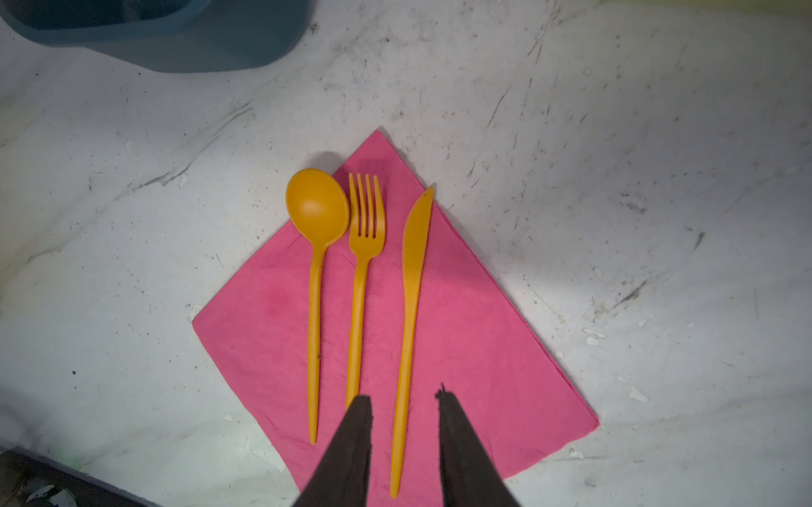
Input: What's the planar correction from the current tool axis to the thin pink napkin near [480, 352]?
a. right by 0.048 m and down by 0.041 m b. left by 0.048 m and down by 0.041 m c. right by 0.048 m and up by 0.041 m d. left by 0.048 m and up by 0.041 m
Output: a.
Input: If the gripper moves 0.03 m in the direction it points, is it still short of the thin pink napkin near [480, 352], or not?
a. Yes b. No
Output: a.
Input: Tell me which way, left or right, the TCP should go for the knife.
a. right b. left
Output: a.
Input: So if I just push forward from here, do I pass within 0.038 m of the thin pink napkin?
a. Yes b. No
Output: b.
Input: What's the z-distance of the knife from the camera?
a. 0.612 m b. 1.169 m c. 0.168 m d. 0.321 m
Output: c.
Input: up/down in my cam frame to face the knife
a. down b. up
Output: b.
